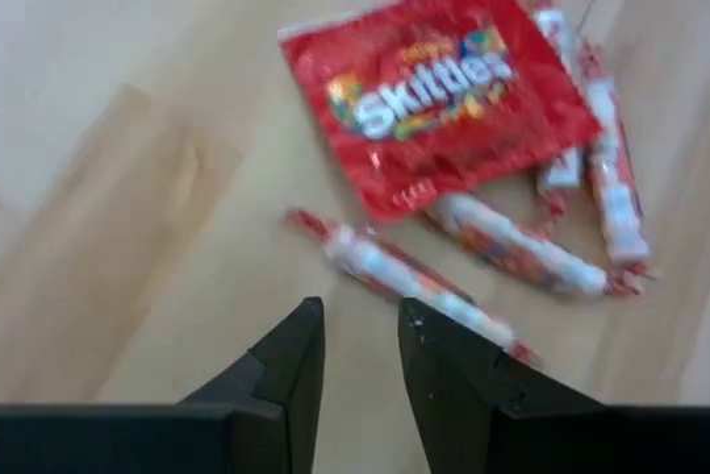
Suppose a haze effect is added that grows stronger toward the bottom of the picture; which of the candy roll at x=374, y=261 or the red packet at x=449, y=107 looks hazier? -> the candy roll
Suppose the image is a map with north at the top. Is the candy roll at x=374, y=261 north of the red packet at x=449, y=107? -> no
